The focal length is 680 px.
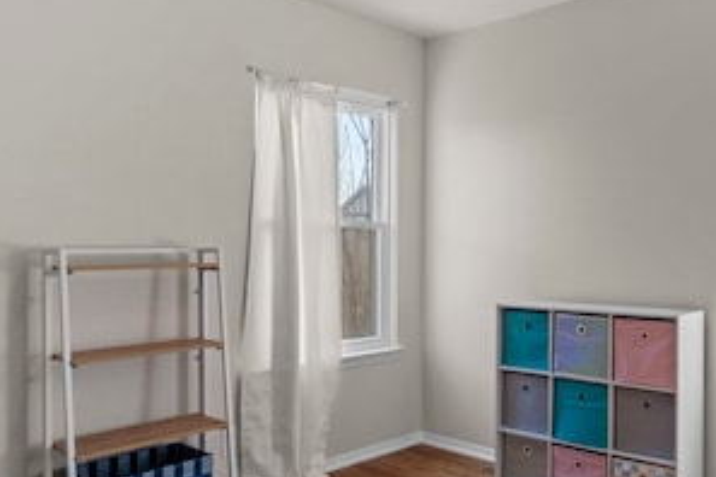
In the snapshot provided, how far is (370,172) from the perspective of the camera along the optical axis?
4.27 metres

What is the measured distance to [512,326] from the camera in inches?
138

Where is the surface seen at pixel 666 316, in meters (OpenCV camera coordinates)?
(1.38, 0.35, 2.84)

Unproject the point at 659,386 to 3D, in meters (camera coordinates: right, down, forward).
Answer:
(1.35, 0.67, 2.87)

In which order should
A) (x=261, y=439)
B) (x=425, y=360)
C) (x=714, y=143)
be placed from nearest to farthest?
(x=714, y=143), (x=261, y=439), (x=425, y=360)

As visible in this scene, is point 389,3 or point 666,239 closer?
point 666,239

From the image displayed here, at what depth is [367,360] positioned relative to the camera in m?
4.11

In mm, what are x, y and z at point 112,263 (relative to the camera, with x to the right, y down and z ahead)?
(-1009, 106, 3143)

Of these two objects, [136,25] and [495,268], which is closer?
[136,25]

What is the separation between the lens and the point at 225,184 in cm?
352

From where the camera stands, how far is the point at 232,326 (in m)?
3.58

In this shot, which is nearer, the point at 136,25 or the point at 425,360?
the point at 136,25

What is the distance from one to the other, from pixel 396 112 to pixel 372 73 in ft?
0.97

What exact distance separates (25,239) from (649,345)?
264cm

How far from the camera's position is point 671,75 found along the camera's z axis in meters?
3.10

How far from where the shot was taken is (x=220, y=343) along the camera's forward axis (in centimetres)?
319

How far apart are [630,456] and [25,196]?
9.15 ft

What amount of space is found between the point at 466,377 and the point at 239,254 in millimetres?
1569

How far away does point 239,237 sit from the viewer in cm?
358

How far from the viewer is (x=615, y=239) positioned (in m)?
3.35

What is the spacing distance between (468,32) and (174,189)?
199cm

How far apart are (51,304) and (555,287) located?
7.83 ft

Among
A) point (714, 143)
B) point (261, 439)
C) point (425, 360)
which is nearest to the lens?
point (714, 143)
